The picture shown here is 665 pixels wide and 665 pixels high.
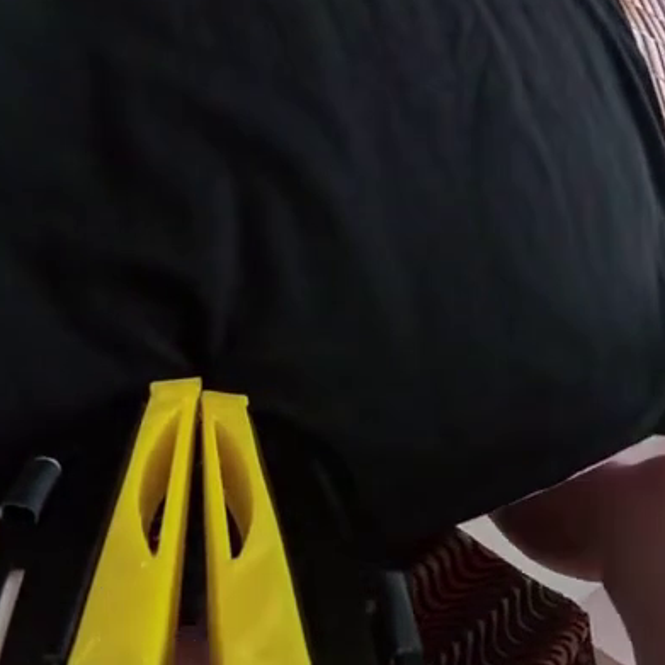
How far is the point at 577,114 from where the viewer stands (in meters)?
0.291

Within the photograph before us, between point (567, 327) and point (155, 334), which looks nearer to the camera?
point (155, 334)

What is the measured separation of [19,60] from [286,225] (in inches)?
5.09

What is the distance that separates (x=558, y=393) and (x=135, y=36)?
11.22 inches

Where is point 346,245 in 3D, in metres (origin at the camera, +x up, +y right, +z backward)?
(0.037, 0.007, -0.209)

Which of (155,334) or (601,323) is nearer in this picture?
(155,334)

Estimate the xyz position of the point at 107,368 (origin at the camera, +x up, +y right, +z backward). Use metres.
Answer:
(-0.012, -0.083, -0.163)

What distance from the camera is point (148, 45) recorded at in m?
0.170

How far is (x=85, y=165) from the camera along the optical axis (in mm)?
159

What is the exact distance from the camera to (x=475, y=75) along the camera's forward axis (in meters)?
0.249

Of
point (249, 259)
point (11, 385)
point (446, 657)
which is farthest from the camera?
point (446, 657)

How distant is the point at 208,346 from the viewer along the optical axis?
181 millimetres

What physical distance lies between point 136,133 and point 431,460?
0.199 m

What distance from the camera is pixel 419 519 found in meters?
0.242

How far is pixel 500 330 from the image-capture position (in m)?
0.252

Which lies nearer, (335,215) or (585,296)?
(335,215)

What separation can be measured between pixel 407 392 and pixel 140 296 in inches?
5.01

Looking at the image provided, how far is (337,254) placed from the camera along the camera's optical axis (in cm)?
20.7

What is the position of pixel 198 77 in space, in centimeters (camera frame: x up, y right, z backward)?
(10.7, -5.0, -17.9)

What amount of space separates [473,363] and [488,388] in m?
0.018

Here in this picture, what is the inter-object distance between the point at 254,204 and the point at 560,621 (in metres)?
0.413

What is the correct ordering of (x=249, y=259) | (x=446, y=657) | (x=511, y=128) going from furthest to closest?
(x=446, y=657) > (x=511, y=128) > (x=249, y=259)

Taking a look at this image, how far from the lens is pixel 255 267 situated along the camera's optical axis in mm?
190
